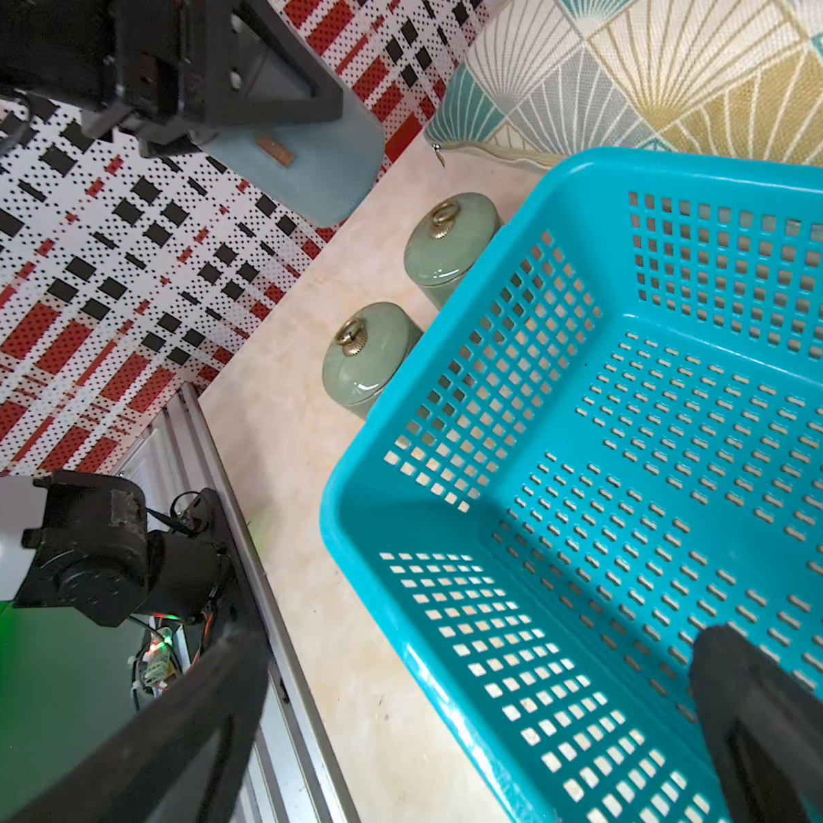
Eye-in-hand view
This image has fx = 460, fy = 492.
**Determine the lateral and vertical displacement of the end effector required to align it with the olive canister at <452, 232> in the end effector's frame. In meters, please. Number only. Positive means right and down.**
-0.016, -0.044

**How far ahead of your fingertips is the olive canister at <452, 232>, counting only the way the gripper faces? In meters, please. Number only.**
0.286

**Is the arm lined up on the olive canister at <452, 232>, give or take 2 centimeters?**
nope

